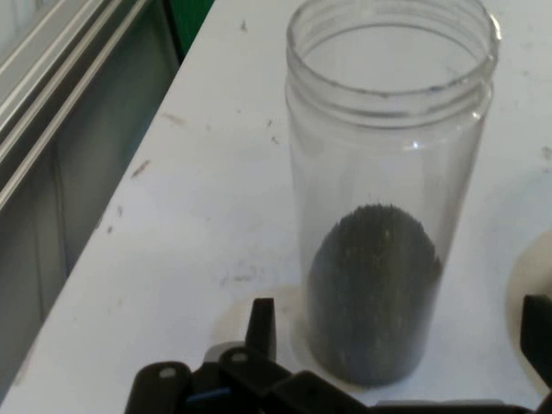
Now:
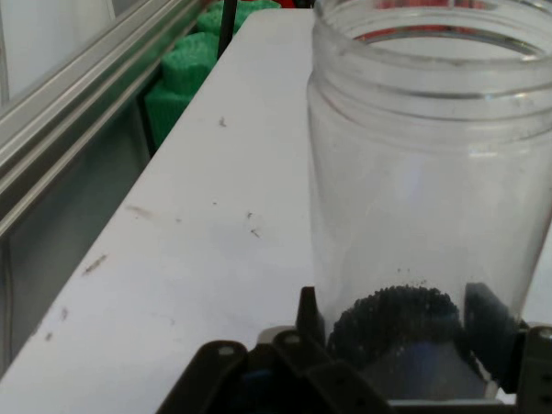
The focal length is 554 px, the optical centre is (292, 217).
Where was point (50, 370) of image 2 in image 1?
[115, 256]
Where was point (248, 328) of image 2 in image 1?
[269, 224]
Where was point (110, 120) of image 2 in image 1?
[137, 19]
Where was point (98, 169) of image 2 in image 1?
[127, 63]
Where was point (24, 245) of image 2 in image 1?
[68, 140]
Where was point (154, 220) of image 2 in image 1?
[187, 128]
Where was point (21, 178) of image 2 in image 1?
[64, 83]
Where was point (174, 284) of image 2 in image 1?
[208, 186]
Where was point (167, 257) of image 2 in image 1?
[200, 162]
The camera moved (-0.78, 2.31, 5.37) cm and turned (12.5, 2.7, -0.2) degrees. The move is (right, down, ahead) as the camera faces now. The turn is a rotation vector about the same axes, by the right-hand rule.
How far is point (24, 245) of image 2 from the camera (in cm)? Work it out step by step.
Same point in image 1: (68, 140)
Lens distortion: small
Corrected for the turn = (68, 140) rotated by (-12.5, -2.7, 0.2) degrees = (39, 260)
Disparity in x = 39 − 24 = 15 px
Pixels from centre = 39 − 292 = -253 px
Depth = (focal length × move right − pixels from centre × move ahead) / disparity = (554 × (-0.78) − (-253) × 5.37) / 15 = (-432.12 − (-1358.61)) / 15 = 926.49 / 15 = 61.8 cm
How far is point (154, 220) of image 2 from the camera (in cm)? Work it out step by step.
Same point in image 1: (187, 128)
Lens distortion: small
Corrected for the turn = (187, 128) rotated by (-12.5, -2.7, 0.2) degrees = (161, 249)
Disparity in y = 249 − 220 = 29 px
Pixels from centre = 249 − 217 = 32 px
Depth = (focal length × move down − pixels from centre × move ahead) / disparity = (554 × 2.31 − 32 × 5.37) / 29 = (1279.74 − 171.84) / 29 = 1107.9 / 29 = 38.2 cm
